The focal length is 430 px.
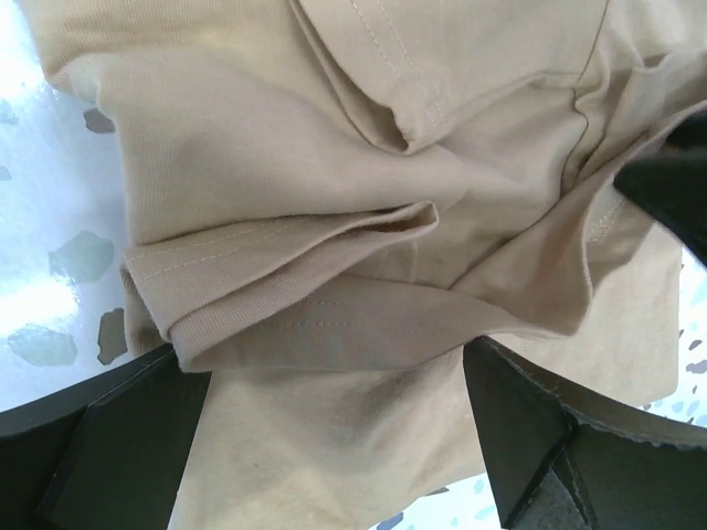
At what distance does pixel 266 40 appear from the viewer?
0.418 feet

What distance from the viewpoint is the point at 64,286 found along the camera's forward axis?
13.0 centimetres

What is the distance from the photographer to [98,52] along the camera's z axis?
0.11 m

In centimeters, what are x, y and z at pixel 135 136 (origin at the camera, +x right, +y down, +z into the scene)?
(-5.4, -3.2, 10.2)

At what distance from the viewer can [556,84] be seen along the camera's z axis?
0.16 meters

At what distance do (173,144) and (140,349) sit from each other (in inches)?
2.65

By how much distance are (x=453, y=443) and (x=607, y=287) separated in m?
0.11

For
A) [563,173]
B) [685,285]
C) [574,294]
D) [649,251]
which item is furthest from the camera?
[685,285]

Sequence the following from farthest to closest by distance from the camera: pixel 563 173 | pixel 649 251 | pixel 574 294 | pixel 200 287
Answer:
pixel 649 251 → pixel 563 173 → pixel 574 294 → pixel 200 287

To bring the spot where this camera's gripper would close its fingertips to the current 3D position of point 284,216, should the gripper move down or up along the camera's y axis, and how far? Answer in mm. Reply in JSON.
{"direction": "up", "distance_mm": 39}

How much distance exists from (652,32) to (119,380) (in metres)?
0.22

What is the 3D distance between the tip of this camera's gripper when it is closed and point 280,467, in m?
0.07

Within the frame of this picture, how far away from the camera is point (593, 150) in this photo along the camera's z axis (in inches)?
6.98

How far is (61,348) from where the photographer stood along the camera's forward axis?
0.14 m

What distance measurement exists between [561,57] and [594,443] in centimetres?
14.5

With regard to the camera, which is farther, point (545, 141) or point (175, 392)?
point (545, 141)

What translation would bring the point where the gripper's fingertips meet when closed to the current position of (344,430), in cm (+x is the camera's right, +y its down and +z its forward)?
(0.1, 4.2, 3.0)

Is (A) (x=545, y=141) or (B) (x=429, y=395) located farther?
(B) (x=429, y=395)

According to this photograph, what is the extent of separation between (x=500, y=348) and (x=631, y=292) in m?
0.14

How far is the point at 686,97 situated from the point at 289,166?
180mm

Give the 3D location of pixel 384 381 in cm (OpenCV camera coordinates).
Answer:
(1.0, 4.7, 17.8)

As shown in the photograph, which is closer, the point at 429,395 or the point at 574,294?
the point at 574,294

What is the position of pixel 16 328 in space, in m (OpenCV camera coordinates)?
(-0.104, 0.018, 0.129)

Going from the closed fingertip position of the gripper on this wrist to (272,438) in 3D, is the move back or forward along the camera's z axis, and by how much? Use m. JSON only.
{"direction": "forward", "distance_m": 0.025}

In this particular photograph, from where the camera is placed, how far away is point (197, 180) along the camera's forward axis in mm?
111

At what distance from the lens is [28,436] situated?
0.213 ft

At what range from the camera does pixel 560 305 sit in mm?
160
